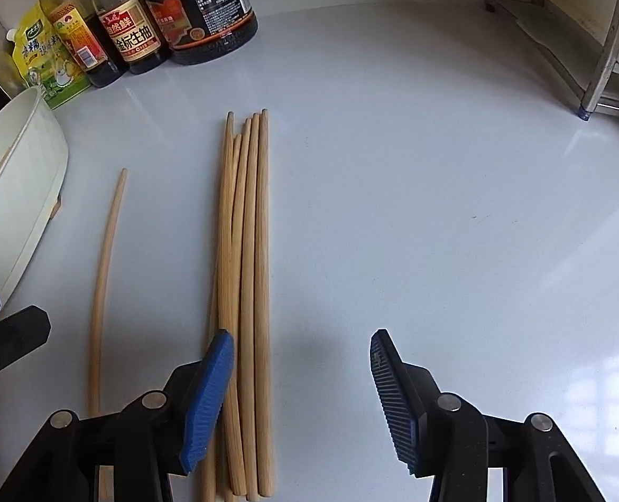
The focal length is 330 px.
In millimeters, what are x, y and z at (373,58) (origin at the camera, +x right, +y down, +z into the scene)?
(55, -165, 240)

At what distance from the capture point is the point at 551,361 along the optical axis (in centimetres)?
12.1

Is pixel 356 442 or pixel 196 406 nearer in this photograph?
pixel 196 406

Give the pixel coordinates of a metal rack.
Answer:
(607,42)

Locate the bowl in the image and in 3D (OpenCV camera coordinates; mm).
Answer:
(36, 158), at (-224, -80, 189)

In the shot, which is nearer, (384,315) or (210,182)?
(384,315)

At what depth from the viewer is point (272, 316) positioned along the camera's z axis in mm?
156

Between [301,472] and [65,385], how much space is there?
160mm

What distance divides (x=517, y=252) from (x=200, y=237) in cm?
18.0

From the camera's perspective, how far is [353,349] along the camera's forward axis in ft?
0.47

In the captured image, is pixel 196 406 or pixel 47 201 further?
pixel 47 201

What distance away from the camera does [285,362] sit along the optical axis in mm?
145

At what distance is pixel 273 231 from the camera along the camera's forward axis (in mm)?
177

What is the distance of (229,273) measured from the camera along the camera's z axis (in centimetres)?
16.3

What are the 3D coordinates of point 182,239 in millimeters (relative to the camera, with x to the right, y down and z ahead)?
(-77, -7, 186)

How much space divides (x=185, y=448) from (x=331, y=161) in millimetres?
171

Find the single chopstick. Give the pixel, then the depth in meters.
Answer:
[102, 285], 0.181 meters

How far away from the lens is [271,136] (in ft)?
0.70

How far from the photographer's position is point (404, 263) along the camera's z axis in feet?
0.52

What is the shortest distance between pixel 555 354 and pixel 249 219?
0.18 metres
